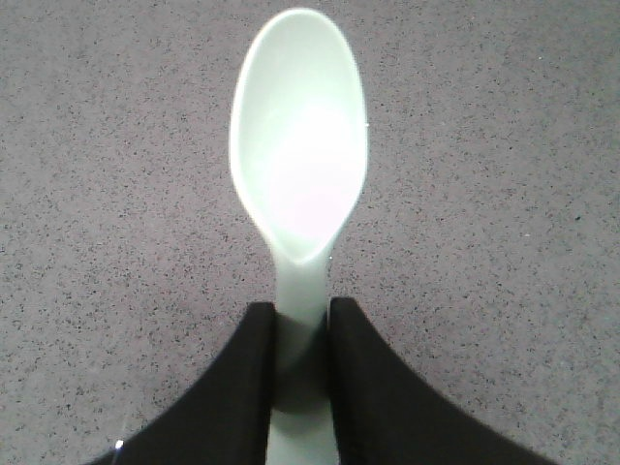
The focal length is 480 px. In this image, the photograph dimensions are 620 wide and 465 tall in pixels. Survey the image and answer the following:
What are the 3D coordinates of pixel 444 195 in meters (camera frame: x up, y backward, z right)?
(0.016, -0.454, 0.136)

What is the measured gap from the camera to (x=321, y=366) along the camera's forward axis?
117 millimetres

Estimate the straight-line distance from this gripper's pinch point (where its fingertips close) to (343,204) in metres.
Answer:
0.04

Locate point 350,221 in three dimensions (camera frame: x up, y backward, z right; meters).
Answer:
(-0.009, -0.439, 0.046)

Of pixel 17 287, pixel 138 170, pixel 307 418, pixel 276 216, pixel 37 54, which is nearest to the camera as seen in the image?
pixel 307 418

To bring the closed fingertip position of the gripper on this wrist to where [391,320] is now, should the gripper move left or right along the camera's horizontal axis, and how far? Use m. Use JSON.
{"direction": "right", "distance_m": 0.077}

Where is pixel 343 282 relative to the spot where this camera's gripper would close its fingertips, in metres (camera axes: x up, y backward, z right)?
(-0.031, -0.294, 0.037)

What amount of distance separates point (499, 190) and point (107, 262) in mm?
363

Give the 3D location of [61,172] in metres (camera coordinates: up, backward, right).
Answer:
(0.036, -0.448, -0.221)

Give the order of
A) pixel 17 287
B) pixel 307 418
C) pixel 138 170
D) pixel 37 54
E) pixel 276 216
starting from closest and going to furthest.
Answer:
pixel 307 418, pixel 276 216, pixel 17 287, pixel 138 170, pixel 37 54

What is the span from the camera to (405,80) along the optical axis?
0.51m

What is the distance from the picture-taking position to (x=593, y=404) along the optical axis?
38.1 centimetres

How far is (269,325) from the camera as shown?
103 millimetres

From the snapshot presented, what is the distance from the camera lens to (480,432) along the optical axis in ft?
0.22

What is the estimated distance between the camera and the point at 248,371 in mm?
84

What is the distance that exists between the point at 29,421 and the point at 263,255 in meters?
0.22

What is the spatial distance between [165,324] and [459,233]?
0.27 meters

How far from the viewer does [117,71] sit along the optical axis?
49.9 cm

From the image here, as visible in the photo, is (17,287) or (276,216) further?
(17,287)

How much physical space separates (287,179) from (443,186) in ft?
1.14

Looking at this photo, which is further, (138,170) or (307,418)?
(138,170)

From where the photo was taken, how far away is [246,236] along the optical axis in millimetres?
428

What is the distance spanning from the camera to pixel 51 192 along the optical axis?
439 mm

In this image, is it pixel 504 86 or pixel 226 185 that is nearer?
pixel 226 185

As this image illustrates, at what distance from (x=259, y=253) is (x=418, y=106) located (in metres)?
0.23

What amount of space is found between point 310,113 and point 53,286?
34.0 centimetres

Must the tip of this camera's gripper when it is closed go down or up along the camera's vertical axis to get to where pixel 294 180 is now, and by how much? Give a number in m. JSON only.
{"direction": "up", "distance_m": 0.039}
